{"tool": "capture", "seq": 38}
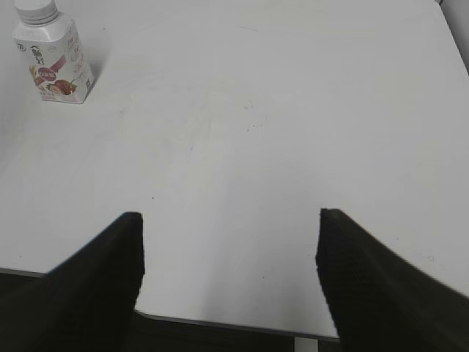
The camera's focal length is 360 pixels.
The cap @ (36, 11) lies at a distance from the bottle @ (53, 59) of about 4.7 centimetres.
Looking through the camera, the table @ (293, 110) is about 43.0 centimetres away.
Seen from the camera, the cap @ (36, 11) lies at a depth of 32.8 centimetres.
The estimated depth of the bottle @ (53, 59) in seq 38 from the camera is 36.0 centimetres.
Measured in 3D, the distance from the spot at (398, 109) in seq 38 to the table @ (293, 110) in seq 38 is 12.8 centimetres.
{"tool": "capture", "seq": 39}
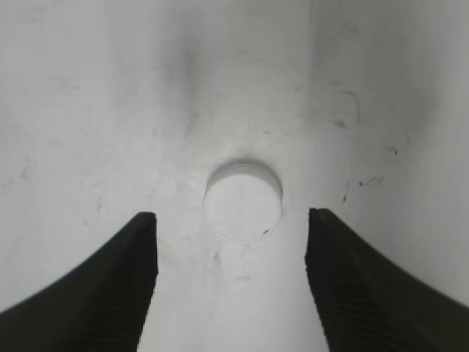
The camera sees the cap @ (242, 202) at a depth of 17.2 centimetres.
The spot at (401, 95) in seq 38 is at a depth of 45.2 centimetres.
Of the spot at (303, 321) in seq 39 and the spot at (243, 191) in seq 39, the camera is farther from the spot at (303, 321) in seq 39.
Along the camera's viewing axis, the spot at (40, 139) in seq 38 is 39.0 centimetres out.
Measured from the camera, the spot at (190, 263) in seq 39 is 19.8 centimetres away.
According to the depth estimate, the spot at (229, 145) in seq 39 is 17.2 centimetres from the camera.
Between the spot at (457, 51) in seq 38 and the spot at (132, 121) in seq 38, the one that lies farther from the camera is the spot at (457, 51) in seq 38.
